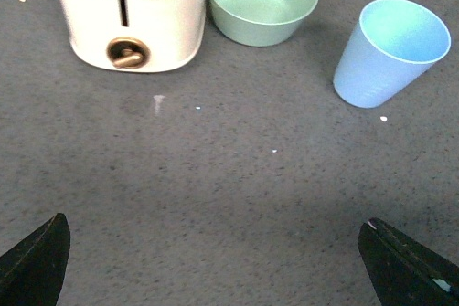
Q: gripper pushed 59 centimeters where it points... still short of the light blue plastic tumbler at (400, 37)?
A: no
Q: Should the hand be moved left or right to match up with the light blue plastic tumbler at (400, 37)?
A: right
